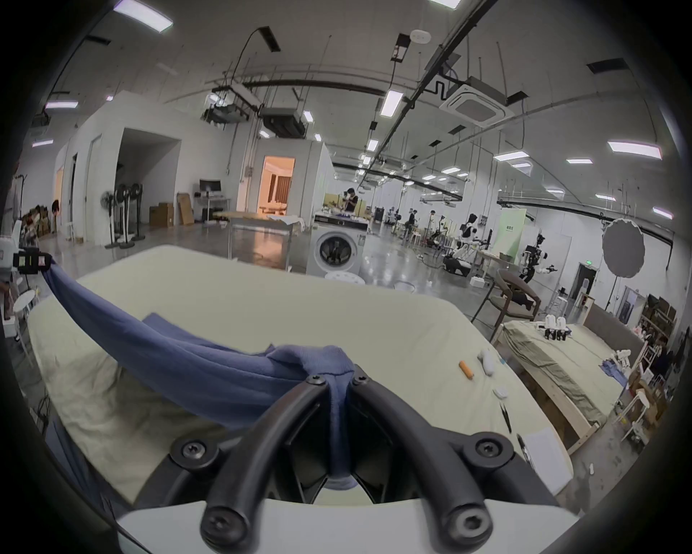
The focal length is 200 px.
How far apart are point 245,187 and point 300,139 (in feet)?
8.223

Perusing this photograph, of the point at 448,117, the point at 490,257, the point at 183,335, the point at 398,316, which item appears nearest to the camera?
the point at 183,335

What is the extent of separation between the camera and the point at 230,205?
19.202 feet

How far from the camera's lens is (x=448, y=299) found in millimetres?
2872

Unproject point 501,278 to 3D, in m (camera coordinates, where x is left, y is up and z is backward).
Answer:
(-1.622, -0.015, -1.753)

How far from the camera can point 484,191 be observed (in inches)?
225.35

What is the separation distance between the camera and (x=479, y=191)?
576.8 centimetres

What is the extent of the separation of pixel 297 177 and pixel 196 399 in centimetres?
733.1

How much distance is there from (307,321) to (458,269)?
483.9 cm

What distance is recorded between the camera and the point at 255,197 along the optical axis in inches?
256.40

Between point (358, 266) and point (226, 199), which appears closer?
point (358, 266)

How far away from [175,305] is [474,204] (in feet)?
25.749

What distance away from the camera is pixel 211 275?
869 mm

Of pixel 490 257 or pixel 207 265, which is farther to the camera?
pixel 490 257

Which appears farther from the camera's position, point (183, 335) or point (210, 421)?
point (183, 335)

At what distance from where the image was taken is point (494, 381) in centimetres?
52.3

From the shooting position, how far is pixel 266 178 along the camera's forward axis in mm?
6555

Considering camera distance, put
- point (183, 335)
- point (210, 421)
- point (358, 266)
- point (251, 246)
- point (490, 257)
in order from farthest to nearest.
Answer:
point (490, 257), point (251, 246), point (358, 266), point (183, 335), point (210, 421)

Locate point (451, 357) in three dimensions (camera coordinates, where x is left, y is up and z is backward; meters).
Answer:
(-0.373, -0.286, -0.632)

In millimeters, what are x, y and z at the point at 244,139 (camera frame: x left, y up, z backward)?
(3315, 4525, -5169)

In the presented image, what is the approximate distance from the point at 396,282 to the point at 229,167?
634.7 cm

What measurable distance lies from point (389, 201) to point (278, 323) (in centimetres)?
812.3

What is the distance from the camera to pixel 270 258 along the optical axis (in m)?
3.121
